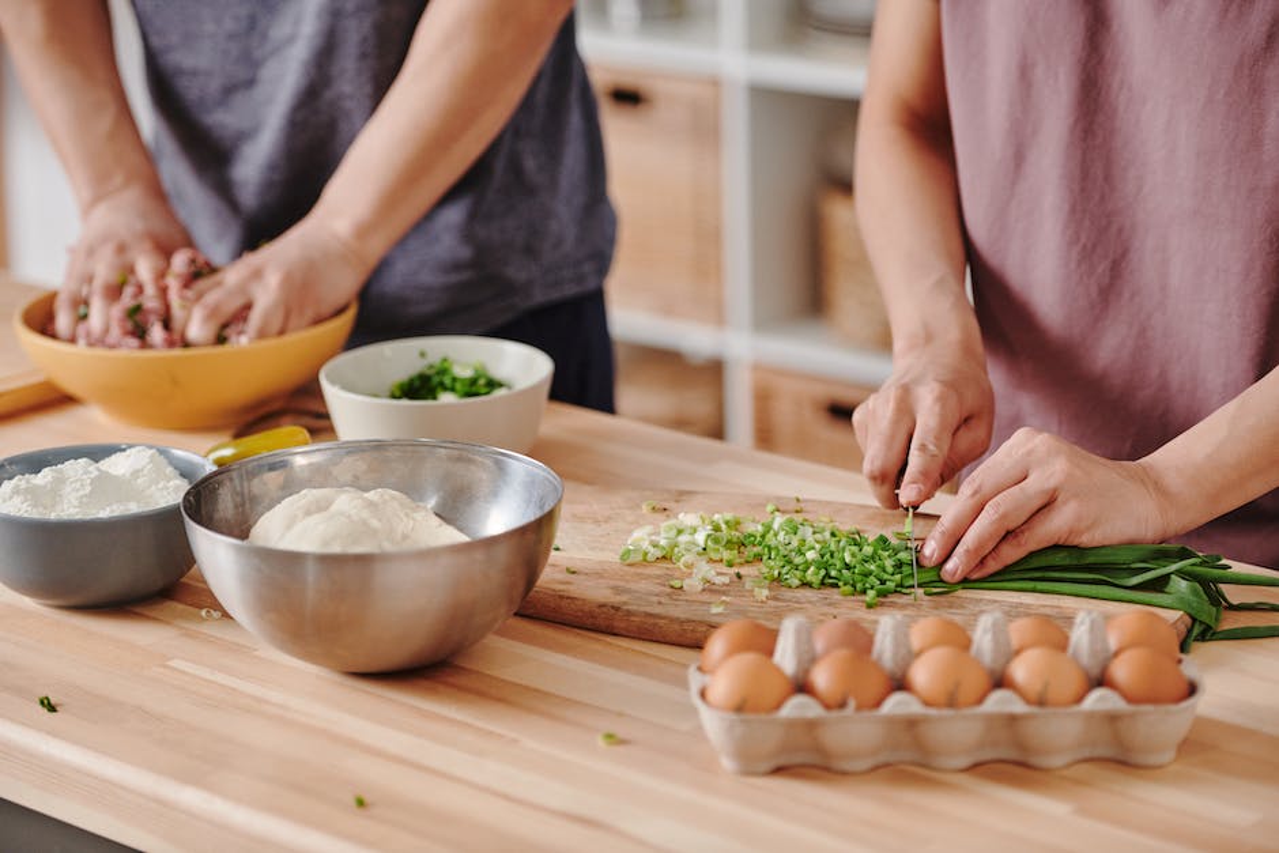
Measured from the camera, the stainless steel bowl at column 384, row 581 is 133.4 centimetres away.
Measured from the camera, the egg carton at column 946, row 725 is 127.5 centimetres away.
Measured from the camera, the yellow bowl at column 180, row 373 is 172.0 centimetres away.
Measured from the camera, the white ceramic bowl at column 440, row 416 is 164.6 centimetres away.
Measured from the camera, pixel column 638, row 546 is 151.3 centimetres away.
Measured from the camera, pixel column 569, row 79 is 200.2 centimetres away.
